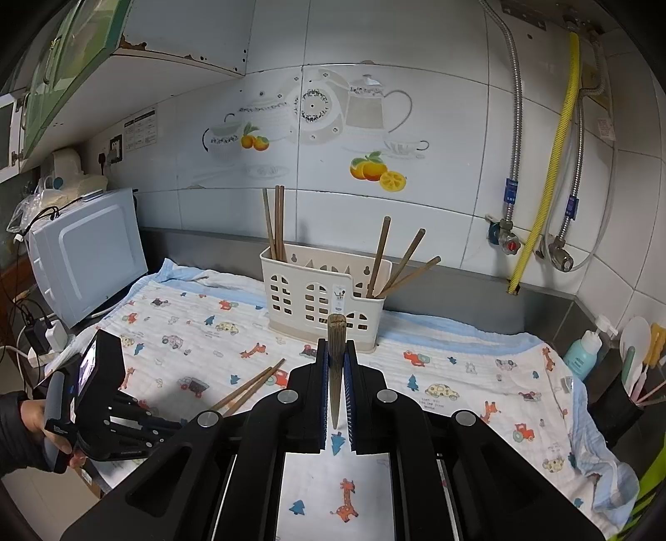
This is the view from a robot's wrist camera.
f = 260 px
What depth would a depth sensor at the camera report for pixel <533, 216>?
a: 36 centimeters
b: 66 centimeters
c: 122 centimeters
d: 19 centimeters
a

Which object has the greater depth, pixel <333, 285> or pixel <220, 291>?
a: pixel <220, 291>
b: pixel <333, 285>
a

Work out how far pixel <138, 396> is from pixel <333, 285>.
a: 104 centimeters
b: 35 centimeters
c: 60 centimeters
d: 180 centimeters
b

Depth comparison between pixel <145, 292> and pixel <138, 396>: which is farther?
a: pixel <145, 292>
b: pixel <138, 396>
a

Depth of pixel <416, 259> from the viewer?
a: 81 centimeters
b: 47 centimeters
b

